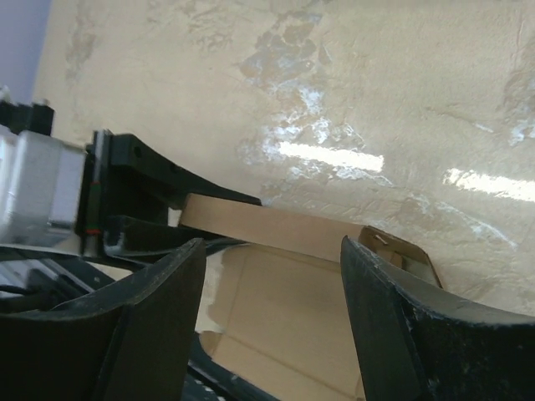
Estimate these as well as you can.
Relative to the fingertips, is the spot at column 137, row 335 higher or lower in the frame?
Lower.

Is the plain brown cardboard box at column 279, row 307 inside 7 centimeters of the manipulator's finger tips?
No.

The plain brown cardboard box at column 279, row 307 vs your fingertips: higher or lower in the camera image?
Lower.

